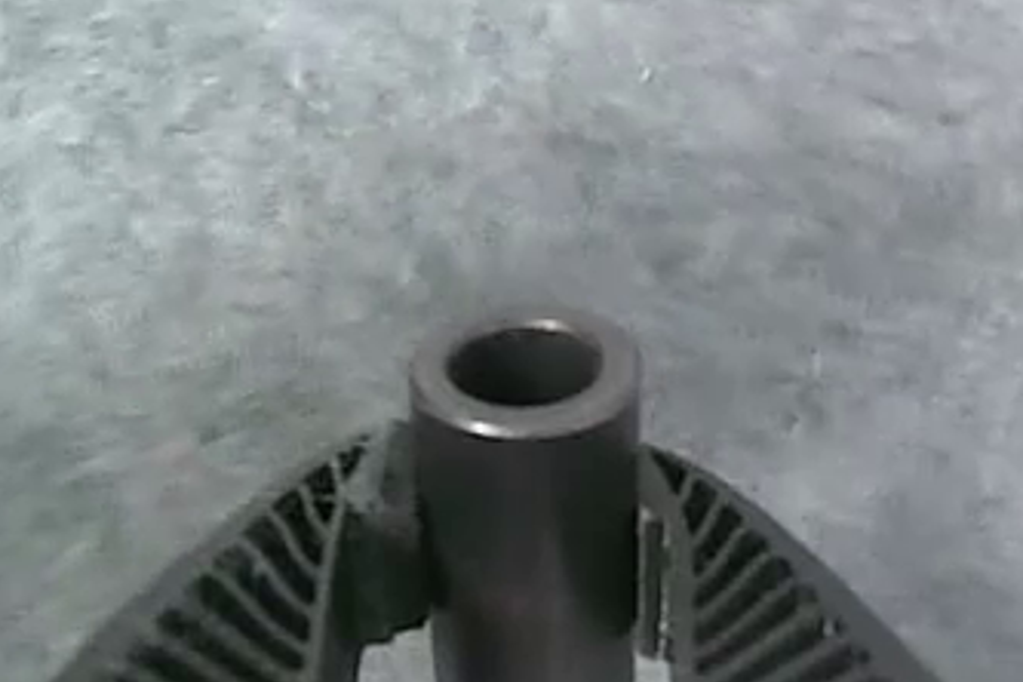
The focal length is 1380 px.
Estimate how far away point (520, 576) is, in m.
0.121
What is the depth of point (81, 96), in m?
0.269
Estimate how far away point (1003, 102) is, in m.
0.269
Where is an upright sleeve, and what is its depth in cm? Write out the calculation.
Position in the image: (526, 569)
Edges: (347, 548), (641, 525)
Size in pixels = sqrt((641 - 347)**2 + (548 - 525)**2) = 295 px
True size ~ 2.6 cm
Distance = focal length * true size / size in pixels = 1380 * 2.6 / 295 = 12.2 cm
